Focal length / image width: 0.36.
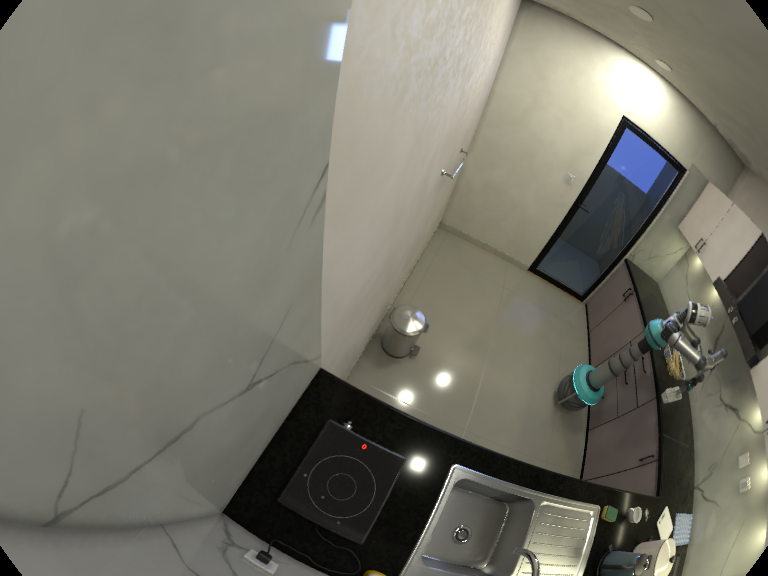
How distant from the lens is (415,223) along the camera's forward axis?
1.519 meters

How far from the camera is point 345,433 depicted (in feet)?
2.648

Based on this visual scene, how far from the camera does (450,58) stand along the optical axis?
644 millimetres

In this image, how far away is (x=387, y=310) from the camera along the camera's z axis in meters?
2.202

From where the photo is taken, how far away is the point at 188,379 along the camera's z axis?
0.998 ft

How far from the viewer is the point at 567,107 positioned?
171.4 centimetres

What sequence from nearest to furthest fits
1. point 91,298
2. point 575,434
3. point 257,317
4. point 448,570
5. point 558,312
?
1. point 91,298
2. point 257,317
3. point 448,570
4. point 575,434
5. point 558,312

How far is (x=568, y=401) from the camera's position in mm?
1796

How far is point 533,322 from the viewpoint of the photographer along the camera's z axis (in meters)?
2.534

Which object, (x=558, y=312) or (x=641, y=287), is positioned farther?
(x=558, y=312)

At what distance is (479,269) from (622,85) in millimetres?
2425

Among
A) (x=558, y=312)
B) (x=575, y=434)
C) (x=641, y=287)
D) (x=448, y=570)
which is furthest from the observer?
(x=558, y=312)

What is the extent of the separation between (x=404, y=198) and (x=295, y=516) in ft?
3.848

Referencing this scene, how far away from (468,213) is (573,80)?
1.835 m

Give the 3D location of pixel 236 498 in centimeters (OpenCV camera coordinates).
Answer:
(-47.7, 68.0, 62.9)

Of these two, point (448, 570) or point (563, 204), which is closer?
point (448, 570)

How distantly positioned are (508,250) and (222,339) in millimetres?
3168

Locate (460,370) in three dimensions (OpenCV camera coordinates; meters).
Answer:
(0.599, 0.646, 2.061)

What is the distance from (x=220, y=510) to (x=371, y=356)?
151.5 cm

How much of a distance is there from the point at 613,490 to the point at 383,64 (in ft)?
5.987

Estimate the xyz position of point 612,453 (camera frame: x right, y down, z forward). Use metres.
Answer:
(1.743, 1.262, 1.344)

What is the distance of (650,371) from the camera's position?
1.378 metres

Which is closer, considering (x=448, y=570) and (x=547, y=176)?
(x=448, y=570)
